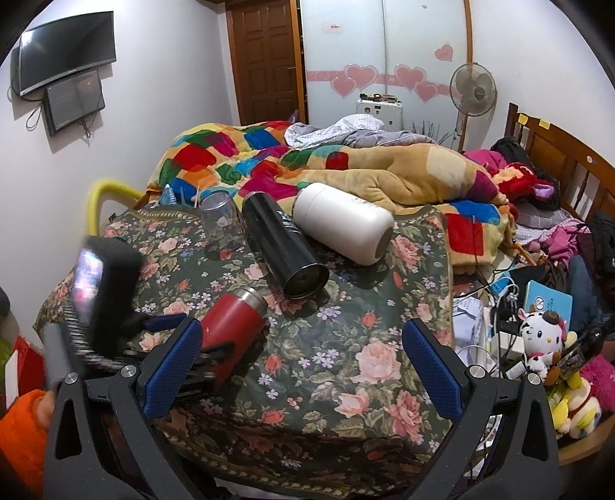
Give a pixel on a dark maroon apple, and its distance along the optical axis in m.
can't see any dark maroon apple
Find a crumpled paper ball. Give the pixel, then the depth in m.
no crumpled paper ball in this image
How much distance separates the camera from the spot at pixel <414, 105> (m)? A rough figure will do.
1.62
The white cup located at <342, 223> and the spot at pixel <173, 240>: how much farther off is the second one (m)? A rough figure will do.
0.13
At which pixel can you see a black cup, and how far away, in m?
<285, 246>, 0.30 metres
How far is the red cup located at <235, 327> to the spot at pixel <271, 267> (m)? A rough figure will do.
0.10
